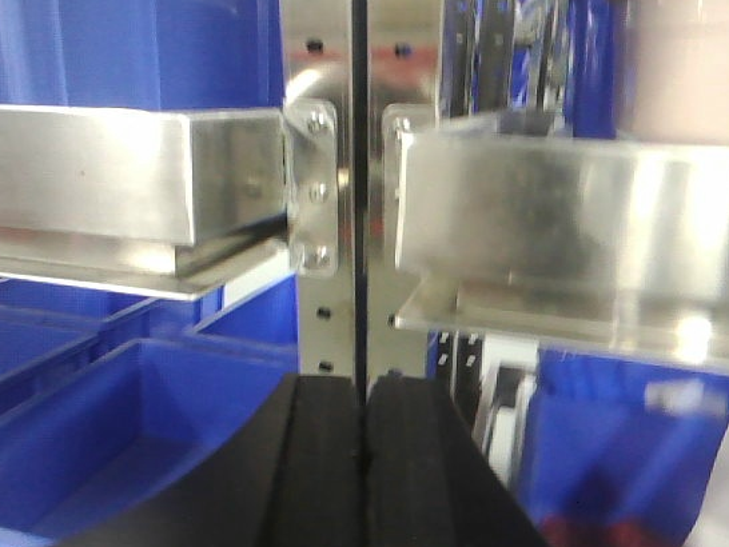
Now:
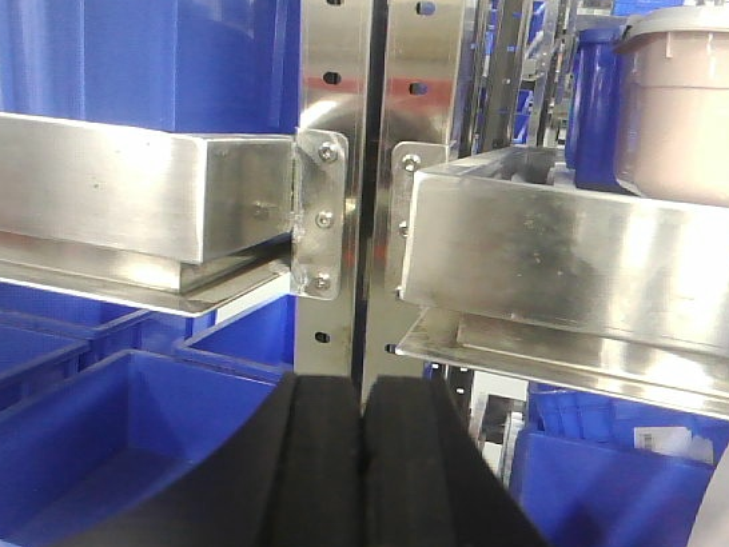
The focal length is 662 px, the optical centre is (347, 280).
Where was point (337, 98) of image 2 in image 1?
[322, 67]
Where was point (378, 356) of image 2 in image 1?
[381, 330]
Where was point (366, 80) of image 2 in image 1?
[350, 48]
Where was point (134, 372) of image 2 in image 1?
[144, 361]
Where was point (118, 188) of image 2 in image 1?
[104, 174]
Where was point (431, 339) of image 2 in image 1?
[432, 307]
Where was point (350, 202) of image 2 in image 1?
[343, 173]
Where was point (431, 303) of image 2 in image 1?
[429, 270]
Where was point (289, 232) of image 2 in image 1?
[283, 209]
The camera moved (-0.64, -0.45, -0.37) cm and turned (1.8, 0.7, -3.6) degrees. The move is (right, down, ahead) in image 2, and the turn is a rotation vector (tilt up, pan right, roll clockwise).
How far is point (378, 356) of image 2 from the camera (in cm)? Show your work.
In image 1: (381, 330)
Lens distortion: small
Corrected for the turn = (381, 330) rotated by (-1.8, -0.7, 3.6) degrees = (369, 353)
Parallax in x = 369 - 378 = -9 px, too small to triangulate
Depth by eye: about 51.5 cm
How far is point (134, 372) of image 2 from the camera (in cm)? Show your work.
In image 1: (144, 361)
Lens distortion: small
Corrected for the turn = (144, 361) rotated by (-1.8, -0.7, 3.6) degrees = (129, 369)
Parallax in x = 129 - 134 = -5 px, too small to triangulate
Depth by eye: about 98.1 cm
